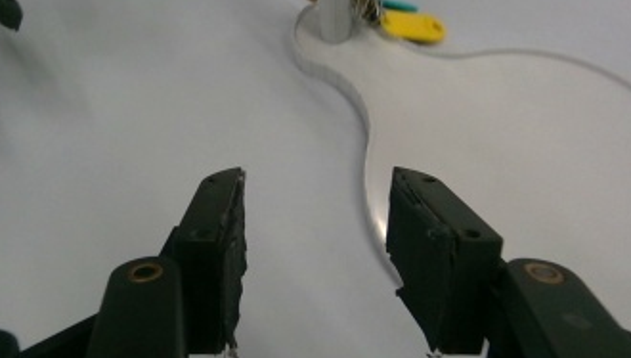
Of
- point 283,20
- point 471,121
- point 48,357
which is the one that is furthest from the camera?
point 283,20

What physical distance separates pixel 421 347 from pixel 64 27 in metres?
0.336

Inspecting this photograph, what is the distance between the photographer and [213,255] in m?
0.072

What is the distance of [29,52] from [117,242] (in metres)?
0.180

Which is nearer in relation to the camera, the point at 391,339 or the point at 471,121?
the point at 391,339

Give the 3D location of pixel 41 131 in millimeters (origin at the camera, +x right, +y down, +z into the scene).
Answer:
(-192, -33, 274)

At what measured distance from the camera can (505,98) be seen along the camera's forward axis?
24.8cm

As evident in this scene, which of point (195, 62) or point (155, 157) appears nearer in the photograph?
point (155, 157)

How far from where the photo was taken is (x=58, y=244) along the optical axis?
0.242m

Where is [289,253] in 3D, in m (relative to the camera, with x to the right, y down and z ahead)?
(-0.015, 0.041, 0.231)

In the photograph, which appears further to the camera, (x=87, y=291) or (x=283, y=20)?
(x=283, y=20)

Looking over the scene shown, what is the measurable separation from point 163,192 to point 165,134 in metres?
0.041

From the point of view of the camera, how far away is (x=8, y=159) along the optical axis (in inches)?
10.52

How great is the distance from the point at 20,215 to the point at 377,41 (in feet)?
0.836

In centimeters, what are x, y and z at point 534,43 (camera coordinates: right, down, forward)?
(13.8, -8.6, 27.4)

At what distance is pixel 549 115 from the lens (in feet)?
0.797

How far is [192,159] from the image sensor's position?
258 mm

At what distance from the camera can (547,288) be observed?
0.067 meters

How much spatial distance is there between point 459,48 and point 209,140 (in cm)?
17.2

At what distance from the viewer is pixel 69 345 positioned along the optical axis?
0.197 ft

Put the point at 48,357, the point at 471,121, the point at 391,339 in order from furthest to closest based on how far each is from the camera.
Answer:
the point at 471,121
the point at 391,339
the point at 48,357

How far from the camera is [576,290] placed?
67mm

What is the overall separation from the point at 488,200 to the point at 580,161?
0.054 metres
